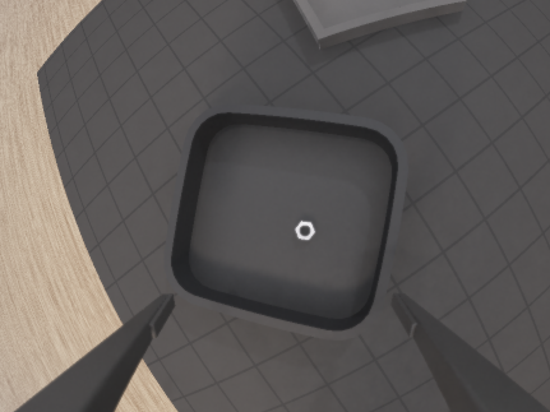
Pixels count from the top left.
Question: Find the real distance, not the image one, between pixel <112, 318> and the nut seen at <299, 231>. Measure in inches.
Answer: 50.2

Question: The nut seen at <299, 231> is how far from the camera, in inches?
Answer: 6.6

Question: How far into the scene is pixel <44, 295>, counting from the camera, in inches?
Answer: 48.9

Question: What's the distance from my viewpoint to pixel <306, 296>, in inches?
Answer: 6.7

